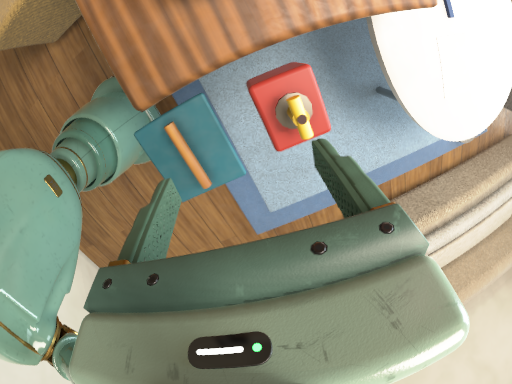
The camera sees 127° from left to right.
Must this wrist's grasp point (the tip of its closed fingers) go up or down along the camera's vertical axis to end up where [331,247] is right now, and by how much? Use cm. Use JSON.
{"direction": "down", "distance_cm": 2.9}

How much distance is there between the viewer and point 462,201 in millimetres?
1249

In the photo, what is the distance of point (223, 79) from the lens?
107.7 centimetres

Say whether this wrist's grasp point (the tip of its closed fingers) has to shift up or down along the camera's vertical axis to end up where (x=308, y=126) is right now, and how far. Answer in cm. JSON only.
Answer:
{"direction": "up", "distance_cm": 9.0}

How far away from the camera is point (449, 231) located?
48.64 inches

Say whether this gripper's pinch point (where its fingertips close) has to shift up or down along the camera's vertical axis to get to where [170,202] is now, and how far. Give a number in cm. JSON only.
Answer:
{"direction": "down", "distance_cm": 2.0}

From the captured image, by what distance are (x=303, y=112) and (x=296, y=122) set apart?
0.020 m

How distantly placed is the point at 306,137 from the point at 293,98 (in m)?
0.067

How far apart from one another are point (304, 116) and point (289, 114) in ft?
0.120

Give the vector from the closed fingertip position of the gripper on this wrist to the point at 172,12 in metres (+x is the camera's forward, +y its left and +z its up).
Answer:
(0.171, 0.149, 0.326)

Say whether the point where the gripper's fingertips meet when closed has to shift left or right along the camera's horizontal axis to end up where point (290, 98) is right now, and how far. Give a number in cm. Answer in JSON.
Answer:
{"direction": "right", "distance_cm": 6.2}

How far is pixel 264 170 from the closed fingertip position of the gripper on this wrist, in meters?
1.252

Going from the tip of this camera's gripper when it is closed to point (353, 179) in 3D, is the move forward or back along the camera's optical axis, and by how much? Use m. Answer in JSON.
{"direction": "back", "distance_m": 0.053}

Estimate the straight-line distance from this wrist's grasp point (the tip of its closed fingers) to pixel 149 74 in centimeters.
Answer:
38.3

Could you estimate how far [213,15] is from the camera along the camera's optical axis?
1.107 feet

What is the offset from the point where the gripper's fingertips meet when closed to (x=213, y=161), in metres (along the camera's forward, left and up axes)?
(0.394, 0.093, 0.060)

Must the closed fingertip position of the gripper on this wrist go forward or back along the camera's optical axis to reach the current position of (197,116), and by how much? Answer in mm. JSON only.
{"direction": "forward", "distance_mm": 329}

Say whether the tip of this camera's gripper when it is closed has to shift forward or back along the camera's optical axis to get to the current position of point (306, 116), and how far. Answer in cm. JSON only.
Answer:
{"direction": "forward", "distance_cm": 19.0}

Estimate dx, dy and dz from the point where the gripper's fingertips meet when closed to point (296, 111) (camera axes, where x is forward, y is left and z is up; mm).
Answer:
(181, -71, 109)

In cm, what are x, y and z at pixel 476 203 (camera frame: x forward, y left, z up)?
(125.6, -178.5, -9.3)
